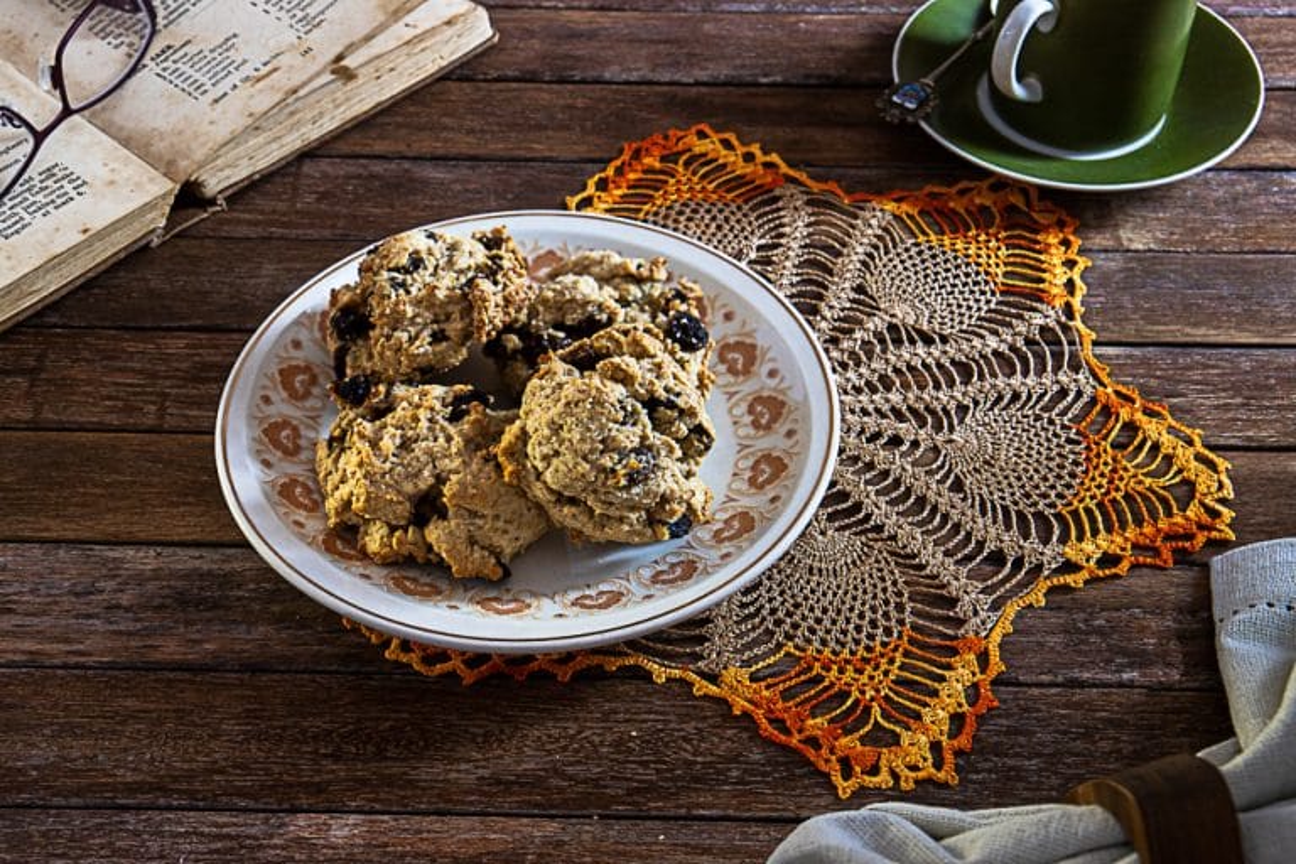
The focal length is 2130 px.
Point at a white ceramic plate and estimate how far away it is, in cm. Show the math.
Position in the image: (556, 571)
Edge pixels: (226, 500), (834, 439)
Size in pixels = √((834 − 226)² + (500 − 439)²) = 611 px
Real size ≈ 19.8 cm
Depth = focal length × real size ÷ size in pixels = 2130 × 19.8 ÷ 611 = 69.0 cm
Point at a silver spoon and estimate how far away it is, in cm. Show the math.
Position in the image: (925, 86)
Edge pixels: (885, 118), (993, 22)
Size in pixels = √((993 − 885)² + (118 − 22)²) = 144 px
Real size ≈ 5.7 cm
Depth = focal length × real size ÷ size in pixels = 2130 × 5.7 ÷ 144 = 84.3 cm
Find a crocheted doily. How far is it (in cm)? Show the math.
Position in the image: (915, 458)
Edge pixels: (888, 782), (928, 188)
Size in pixels = √((928 − 888)² + (782 − 188)²) = 595 px
Real size ≈ 20.3 cm
Depth = focal length × real size ÷ size in pixels = 2130 × 20.3 ÷ 595 = 72.7 cm
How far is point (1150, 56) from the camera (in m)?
0.80
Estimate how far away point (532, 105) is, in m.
0.87
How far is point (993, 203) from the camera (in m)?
0.82
